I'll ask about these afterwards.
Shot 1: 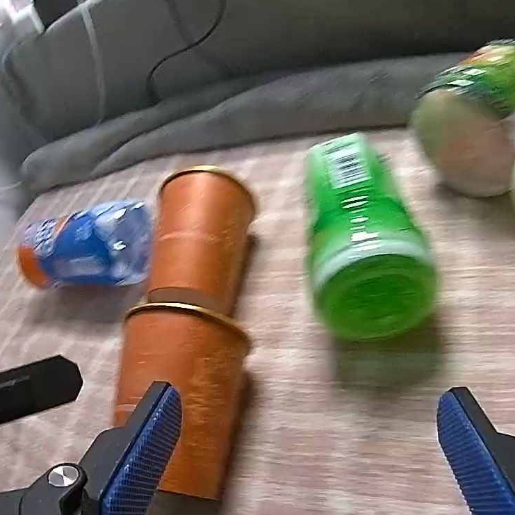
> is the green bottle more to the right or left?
Right
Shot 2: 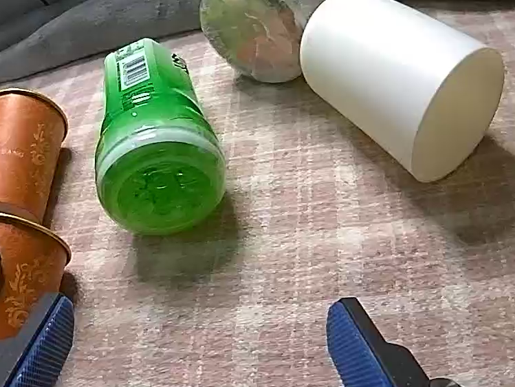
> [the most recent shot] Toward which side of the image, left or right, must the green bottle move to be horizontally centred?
Right
